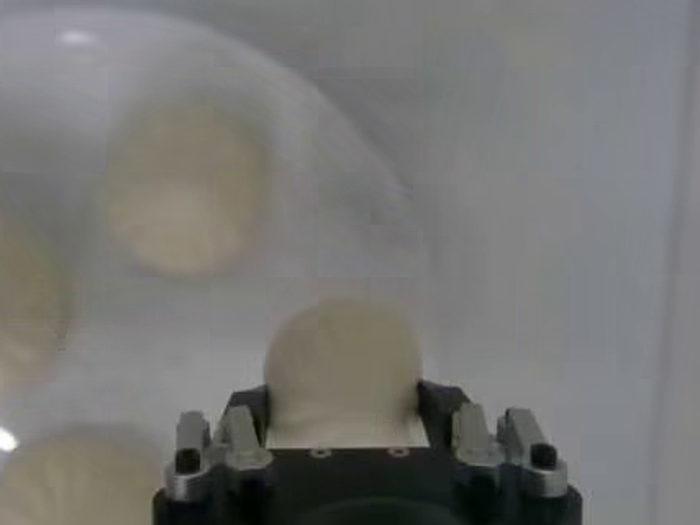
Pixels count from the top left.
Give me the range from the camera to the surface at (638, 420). Looks like 40.1 cm.
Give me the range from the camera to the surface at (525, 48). Looks like 36.2 cm.
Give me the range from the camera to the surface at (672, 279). Looks like 40.6 cm.
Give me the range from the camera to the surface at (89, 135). Looks like 25.3 cm.
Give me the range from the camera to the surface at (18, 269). Looks like 24.6 cm.
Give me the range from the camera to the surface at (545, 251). Looks like 36.9 cm.
